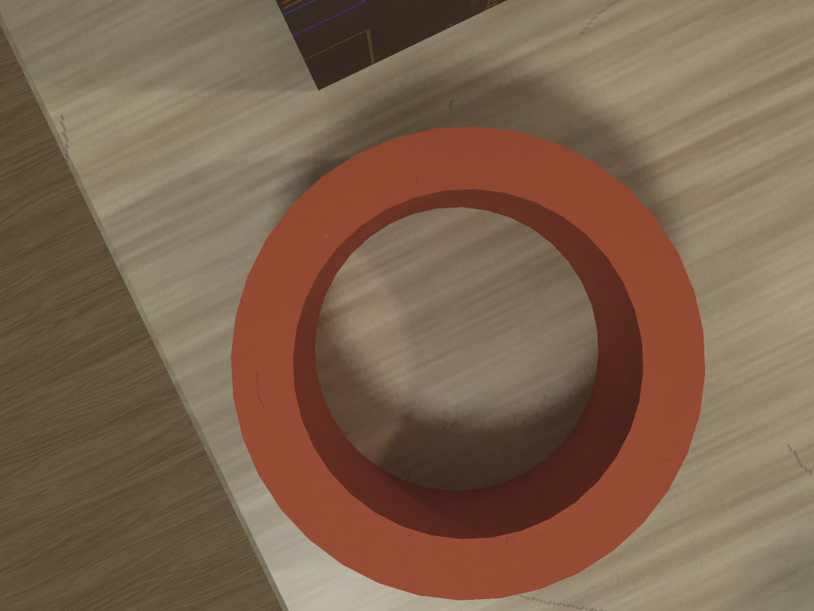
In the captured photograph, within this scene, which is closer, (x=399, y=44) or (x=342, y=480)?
(x=342, y=480)

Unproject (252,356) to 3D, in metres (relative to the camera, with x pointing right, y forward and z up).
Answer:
(-0.034, 0.203, -0.011)

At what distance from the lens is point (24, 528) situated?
1032 millimetres

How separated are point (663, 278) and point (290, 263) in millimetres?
81

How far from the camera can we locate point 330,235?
0.20 metres

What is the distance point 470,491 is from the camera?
25.0 centimetres

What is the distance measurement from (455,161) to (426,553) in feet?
0.28

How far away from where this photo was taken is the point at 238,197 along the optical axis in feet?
0.82

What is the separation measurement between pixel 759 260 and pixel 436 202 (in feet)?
0.30

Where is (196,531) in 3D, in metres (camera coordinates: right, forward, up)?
(-0.231, 1.032, -0.248)

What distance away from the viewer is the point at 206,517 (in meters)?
1.03

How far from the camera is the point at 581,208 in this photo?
0.664ft

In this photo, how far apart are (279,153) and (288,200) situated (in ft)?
0.04

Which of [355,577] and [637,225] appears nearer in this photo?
[637,225]

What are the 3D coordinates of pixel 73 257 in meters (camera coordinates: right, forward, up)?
(-0.365, 1.025, 0.053)

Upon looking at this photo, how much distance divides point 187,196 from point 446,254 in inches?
2.78

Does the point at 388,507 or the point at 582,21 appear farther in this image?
the point at 582,21

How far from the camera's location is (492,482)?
25.2 cm

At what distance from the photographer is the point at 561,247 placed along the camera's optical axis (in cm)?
24.2

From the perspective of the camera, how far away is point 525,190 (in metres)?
0.20

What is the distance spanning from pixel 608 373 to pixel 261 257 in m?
0.09
